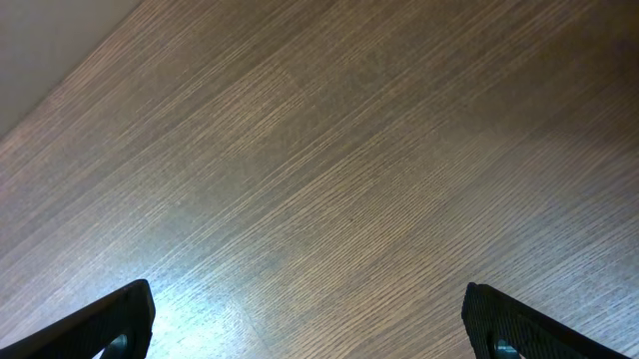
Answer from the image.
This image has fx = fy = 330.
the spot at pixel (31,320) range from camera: 33.0 cm
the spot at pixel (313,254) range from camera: 28.8 cm
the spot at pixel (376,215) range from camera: 28.1 cm
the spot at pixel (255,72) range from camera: 30.4 cm
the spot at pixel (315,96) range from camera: 29.4 cm
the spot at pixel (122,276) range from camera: 31.6 cm
